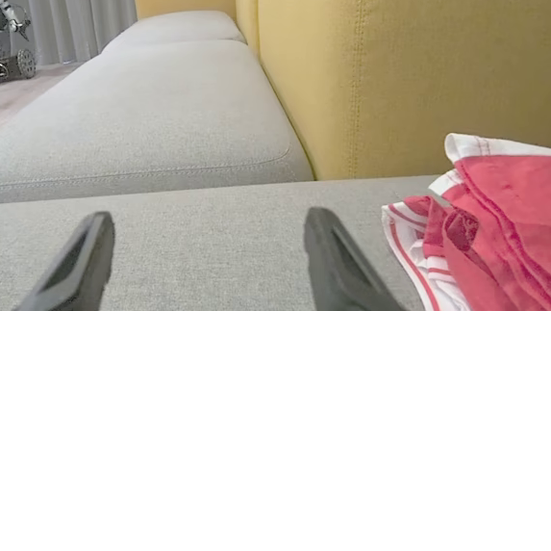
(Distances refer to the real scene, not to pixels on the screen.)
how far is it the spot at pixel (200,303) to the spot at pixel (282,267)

Approx. 66 millimetres

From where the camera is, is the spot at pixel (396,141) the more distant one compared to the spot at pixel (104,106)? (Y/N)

N

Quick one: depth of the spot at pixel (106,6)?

Approx. 3581 millimetres

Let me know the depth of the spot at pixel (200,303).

Approx. 289 millimetres

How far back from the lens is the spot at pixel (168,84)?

Approx. 953 millimetres

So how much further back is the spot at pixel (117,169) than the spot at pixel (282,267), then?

Approx. 302 millimetres

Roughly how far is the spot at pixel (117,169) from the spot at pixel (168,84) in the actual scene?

Approx. 363 millimetres

